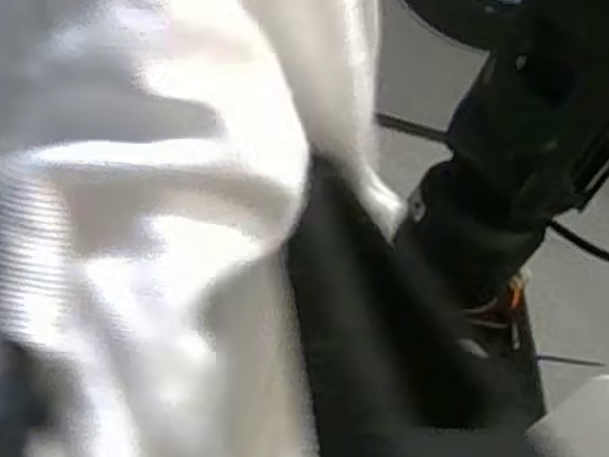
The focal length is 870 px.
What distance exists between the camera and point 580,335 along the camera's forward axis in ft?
4.969

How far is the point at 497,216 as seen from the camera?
569 millimetres

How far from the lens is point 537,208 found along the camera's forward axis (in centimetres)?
54.9

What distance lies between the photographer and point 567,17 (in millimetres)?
436

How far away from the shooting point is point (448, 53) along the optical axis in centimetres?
147.9

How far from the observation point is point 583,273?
5.308 ft

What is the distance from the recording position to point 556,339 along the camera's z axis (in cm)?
150.0

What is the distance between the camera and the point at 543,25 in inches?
17.79

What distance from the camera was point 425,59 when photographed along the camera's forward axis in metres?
1.477
